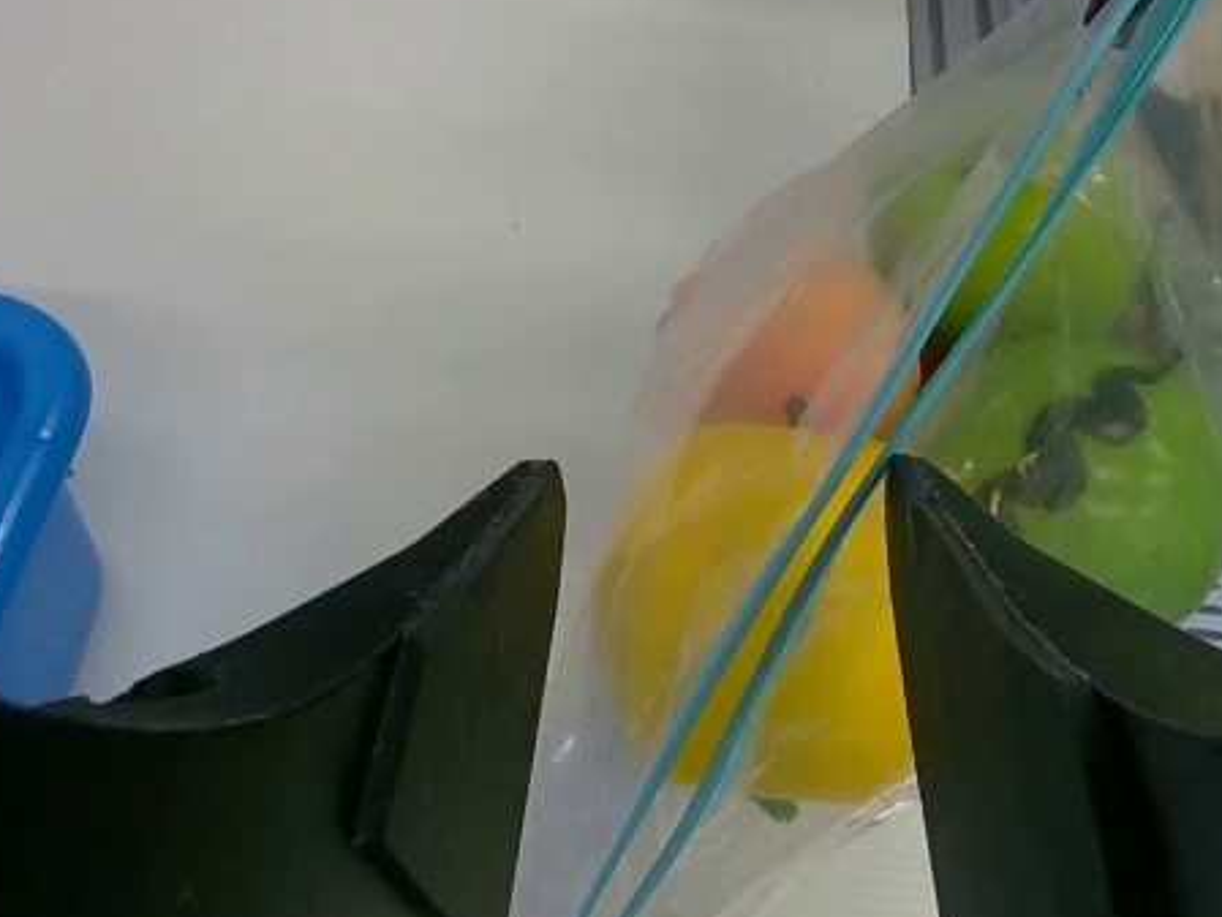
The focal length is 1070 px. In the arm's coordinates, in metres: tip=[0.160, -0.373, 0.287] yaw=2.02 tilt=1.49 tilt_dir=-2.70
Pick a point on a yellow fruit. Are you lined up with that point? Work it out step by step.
Yellow fruit: pixel (714, 510)
Where the gripper would land if lowered straight down: (698, 615)
Offset right in the image ≈ 0.002 m
Offset up in the image ≈ 0.017 m
Image right, in the arm's axes = (cos(yaw), sin(yaw)) = (cos(2.02), sin(2.02)) = (-0.434, 0.901)
Image up, in the arm's axes = (-sin(yaw), cos(yaw)) = (-0.901, -0.434)
Move = offset right × image right + offset up × image up = 0.002 × (-0.434, 0.901) + 0.017 × (-0.901, -0.434) = (-0.016, -0.006) m
Goal = tip + move = (0.160, -0.373) + (-0.016, -0.006) = (0.144, -0.379) m
Length of the move = √((-0.016)² + (-0.006)²) = 0.017 m
Lined up (within 0.02 m)? 0.017 < 0.02, so yes
